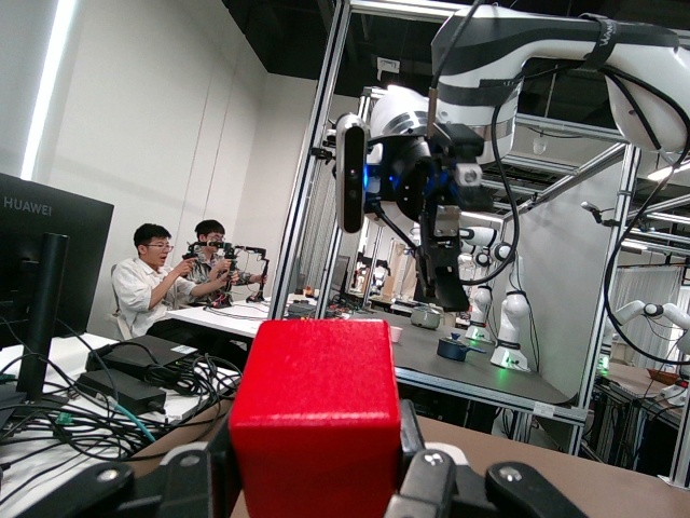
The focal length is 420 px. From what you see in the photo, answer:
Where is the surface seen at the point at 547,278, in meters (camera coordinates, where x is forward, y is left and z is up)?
(2.672, -1.276, -0.098)

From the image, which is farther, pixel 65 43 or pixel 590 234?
pixel 65 43

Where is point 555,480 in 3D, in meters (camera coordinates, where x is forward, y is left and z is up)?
(0.963, -0.482, -0.505)

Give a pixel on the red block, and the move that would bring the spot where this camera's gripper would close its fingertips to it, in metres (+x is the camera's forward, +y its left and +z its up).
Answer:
[314,421], offset (-0.052, -0.001, 0.020)

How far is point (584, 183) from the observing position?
2.442 metres

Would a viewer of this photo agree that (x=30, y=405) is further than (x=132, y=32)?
No

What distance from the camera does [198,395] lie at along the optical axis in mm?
1021

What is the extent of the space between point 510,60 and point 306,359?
0.481 m

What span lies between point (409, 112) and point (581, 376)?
1814 mm

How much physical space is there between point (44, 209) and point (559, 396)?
6.822 ft

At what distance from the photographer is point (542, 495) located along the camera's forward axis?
0.320 feet

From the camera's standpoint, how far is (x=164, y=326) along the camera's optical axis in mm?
2066

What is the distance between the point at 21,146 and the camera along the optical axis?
91.62 inches

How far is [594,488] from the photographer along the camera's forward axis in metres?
0.968

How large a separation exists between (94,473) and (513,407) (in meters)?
1.958

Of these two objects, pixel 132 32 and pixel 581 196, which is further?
pixel 132 32

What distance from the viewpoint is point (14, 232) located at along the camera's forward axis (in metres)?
0.751

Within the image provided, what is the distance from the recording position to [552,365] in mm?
2232
